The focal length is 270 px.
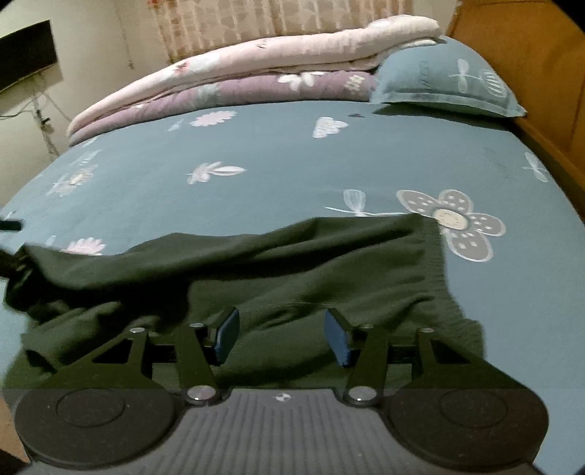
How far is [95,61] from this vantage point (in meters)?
1.538

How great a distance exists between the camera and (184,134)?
0.703m

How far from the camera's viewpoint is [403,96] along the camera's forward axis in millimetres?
568

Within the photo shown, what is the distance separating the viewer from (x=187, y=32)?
185.2 cm

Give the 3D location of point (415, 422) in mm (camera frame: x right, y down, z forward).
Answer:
(28, 36, 44)

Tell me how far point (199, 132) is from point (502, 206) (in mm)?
727

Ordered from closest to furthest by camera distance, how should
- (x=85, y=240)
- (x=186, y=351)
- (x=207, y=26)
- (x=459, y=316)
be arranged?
1. (x=186, y=351)
2. (x=459, y=316)
3. (x=85, y=240)
4. (x=207, y=26)

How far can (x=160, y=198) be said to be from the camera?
17.93 inches

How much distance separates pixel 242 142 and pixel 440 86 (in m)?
0.524

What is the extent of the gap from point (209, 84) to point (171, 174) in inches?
21.78

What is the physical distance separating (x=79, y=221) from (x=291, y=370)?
546mm

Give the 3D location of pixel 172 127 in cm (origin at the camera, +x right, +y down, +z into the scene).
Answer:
(-37.0, -41.1, 78.6)

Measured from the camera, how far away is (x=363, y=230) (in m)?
0.270

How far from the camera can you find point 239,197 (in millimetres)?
413

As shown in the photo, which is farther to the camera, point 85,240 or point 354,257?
point 85,240

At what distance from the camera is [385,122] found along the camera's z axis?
1.858 ft

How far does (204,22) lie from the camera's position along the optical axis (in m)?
1.769

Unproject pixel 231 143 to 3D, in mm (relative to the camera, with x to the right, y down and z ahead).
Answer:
(-120, -245, 580)

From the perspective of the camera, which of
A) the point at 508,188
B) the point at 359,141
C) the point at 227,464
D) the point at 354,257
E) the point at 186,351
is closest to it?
the point at 227,464

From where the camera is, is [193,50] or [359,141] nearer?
[359,141]

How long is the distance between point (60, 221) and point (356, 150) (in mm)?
680

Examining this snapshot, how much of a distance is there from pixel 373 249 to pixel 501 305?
0.523 feet

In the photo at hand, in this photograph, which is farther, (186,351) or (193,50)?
(193,50)
